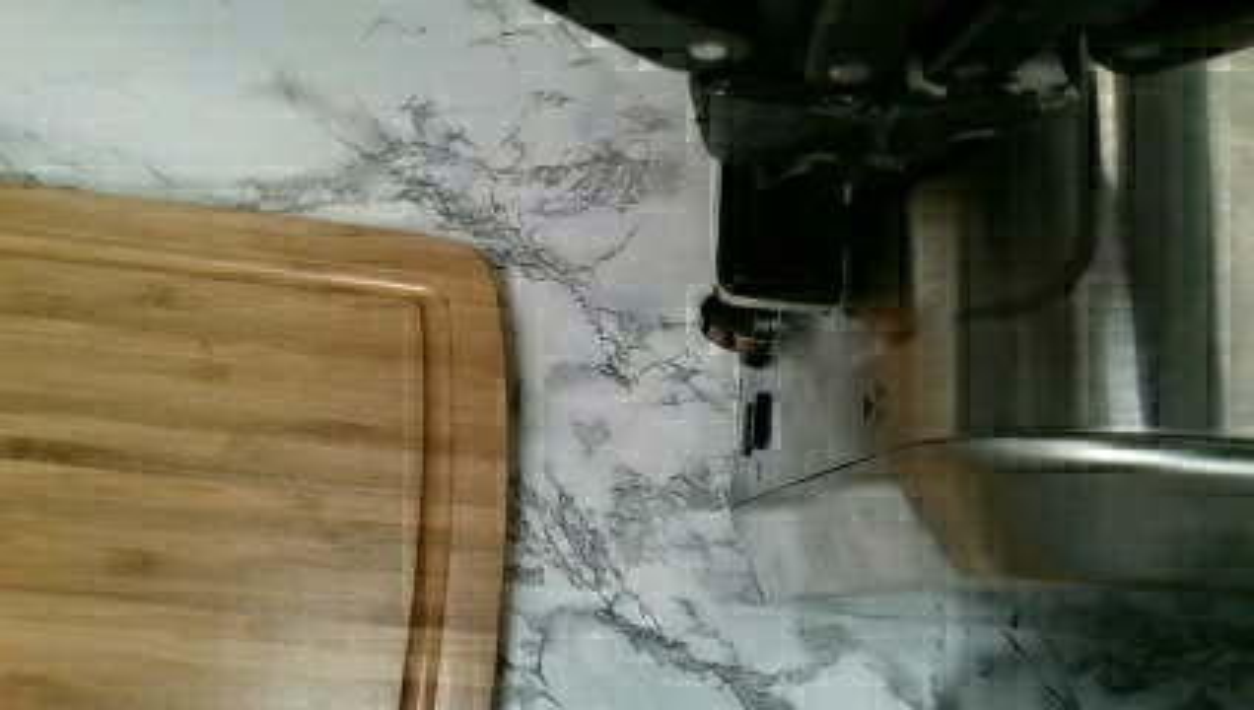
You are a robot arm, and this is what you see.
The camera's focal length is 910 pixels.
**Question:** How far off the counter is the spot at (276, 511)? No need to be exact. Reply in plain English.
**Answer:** It's 19 mm up.

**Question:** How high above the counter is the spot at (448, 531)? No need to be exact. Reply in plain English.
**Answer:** Its height is 17 mm.

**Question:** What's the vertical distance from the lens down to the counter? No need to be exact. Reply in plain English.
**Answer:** The camera is at 306 mm.

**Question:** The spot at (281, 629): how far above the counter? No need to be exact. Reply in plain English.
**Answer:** Its height is 19 mm.

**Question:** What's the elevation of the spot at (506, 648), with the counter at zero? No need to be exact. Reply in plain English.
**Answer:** It's 0 mm up.

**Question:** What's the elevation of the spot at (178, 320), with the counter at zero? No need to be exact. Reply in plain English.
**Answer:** It's 19 mm up.

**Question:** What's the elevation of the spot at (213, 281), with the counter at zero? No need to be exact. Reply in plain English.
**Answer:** It's 19 mm up.

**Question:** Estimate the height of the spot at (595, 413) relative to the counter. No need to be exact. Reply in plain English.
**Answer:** It's 0 mm up.

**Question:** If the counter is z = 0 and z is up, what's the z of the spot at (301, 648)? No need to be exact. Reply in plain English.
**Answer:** It's 19 mm up.

